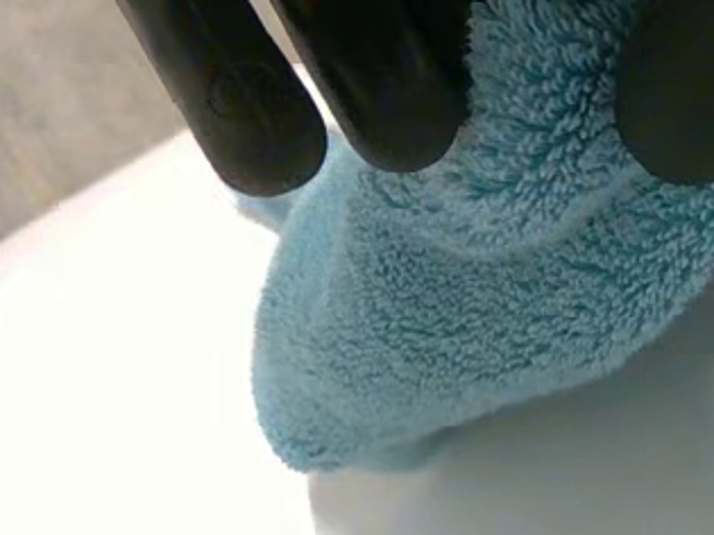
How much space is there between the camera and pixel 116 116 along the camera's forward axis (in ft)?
2.273

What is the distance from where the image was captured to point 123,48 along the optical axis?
26.47 inches

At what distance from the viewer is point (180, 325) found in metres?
0.419

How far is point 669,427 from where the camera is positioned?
206 millimetres

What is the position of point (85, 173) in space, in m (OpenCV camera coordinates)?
(-0.202, -0.073, 0.707)

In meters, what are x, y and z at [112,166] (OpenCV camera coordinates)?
(-0.182, -0.078, 0.707)

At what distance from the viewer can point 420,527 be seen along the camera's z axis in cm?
23.3

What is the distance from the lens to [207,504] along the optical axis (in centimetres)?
29.7

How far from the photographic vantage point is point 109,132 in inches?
27.47

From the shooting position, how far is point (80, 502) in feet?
1.118

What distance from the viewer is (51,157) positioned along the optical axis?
700 mm

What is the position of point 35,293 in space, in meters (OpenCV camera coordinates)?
(-0.188, 0.013, 0.568)
